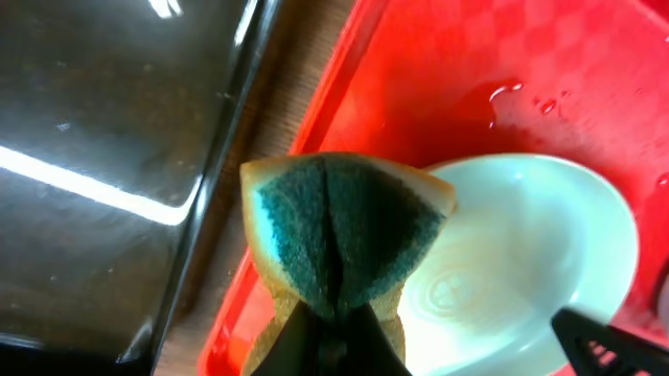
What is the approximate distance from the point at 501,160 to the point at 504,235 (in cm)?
4.7

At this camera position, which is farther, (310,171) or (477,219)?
(477,219)

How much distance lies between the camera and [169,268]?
0.171 m

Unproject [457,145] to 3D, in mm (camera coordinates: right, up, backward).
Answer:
(57, 20, -160)

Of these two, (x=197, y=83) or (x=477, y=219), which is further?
(x=477, y=219)

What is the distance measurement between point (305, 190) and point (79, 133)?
11.5 cm

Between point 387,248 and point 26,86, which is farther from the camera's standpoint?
point 26,86

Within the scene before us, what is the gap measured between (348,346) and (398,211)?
0.032 m

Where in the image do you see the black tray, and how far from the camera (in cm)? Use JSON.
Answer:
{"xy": [106, 157], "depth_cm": 14.2}

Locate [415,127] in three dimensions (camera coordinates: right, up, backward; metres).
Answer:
(0.036, 0.028, -0.153)

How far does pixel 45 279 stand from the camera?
6.51 inches

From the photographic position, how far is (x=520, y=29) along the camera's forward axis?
0.458ft

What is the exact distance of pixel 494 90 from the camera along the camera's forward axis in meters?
0.150

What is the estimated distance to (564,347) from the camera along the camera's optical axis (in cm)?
20.9

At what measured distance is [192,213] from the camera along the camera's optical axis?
0.159 meters

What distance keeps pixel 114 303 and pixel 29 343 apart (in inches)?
2.11

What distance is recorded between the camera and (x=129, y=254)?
0.165 m

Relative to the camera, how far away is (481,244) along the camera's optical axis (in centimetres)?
18.4

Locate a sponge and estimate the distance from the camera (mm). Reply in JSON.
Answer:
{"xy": [340, 235], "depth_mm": 79}
